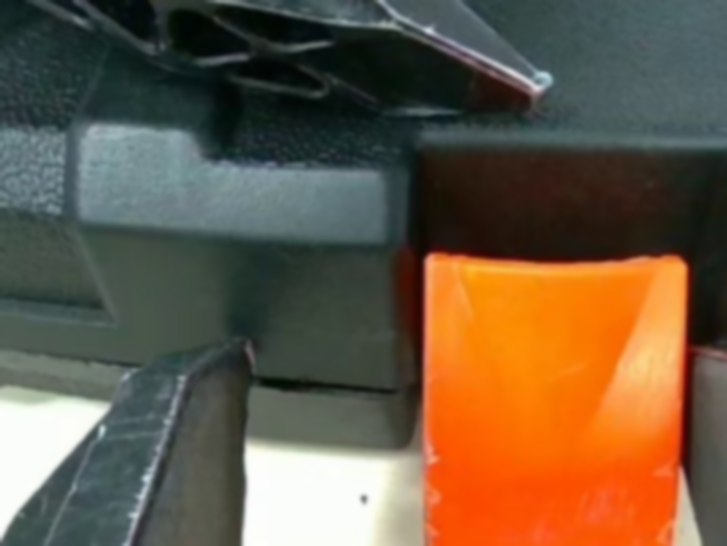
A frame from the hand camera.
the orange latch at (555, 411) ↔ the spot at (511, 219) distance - 0.9 inches
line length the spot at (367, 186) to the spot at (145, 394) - 1.3 inches
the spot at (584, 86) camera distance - 3.9 inches
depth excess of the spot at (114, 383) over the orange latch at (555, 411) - 1.2 inches
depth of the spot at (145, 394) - 3.4 inches
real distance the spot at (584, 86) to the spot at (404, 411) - 1.9 inches
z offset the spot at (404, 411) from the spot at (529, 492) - 0.8 inches
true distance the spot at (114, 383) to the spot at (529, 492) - 2.5 inches
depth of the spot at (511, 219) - 4.0 inches
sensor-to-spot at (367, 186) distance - 3.7 inches
